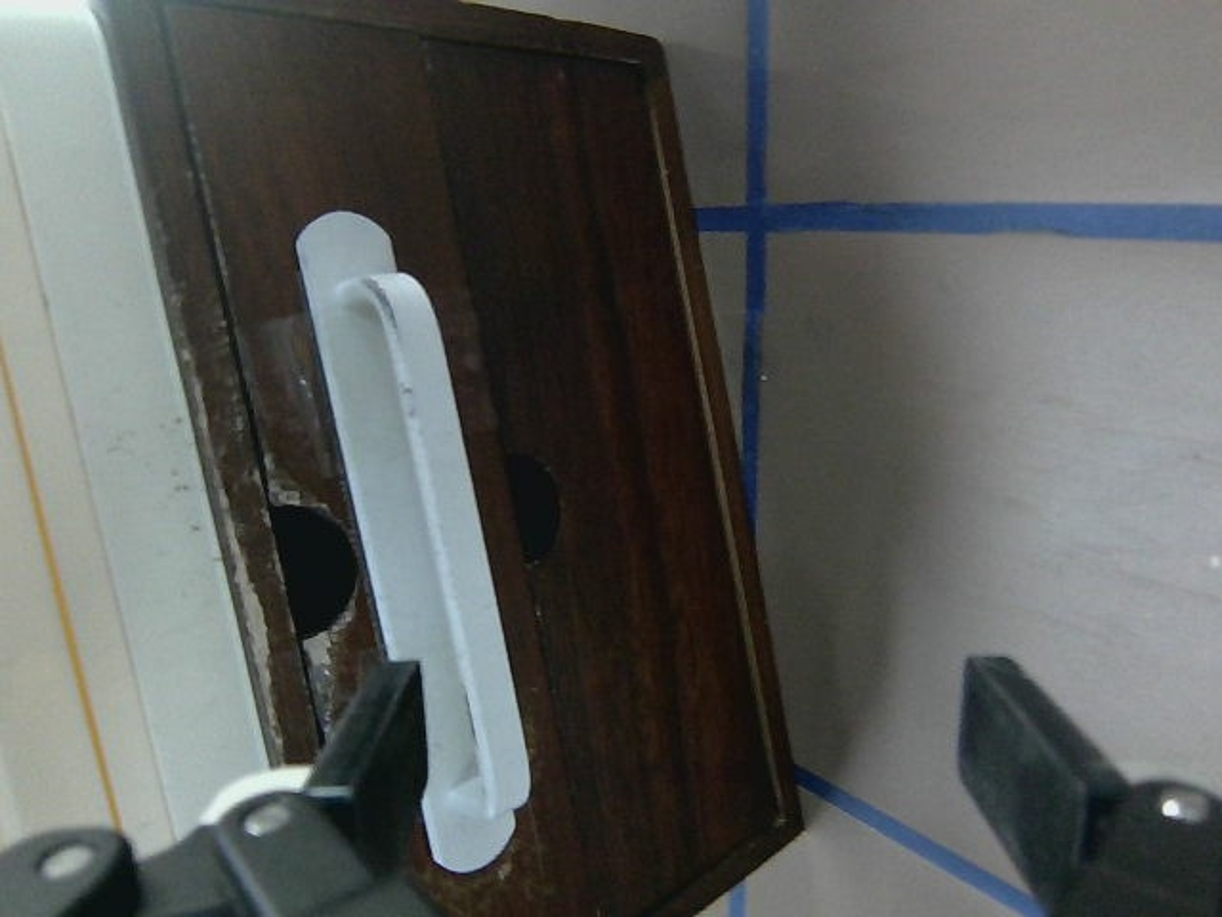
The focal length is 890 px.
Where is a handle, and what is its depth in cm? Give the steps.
Position in the image: (375, 323)
Edges: (350, 213), (494, 856)
Apparent size = √((494 − 350)² + (856 − 213)²) = 659 px
Actual size ≈ 20.6 cm
Depth = focal length × actual size / apparent size = 890 × 20.6 / 659 = 27.8 cm
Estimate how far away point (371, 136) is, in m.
0.278
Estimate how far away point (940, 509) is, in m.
0.317
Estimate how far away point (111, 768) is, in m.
0.227
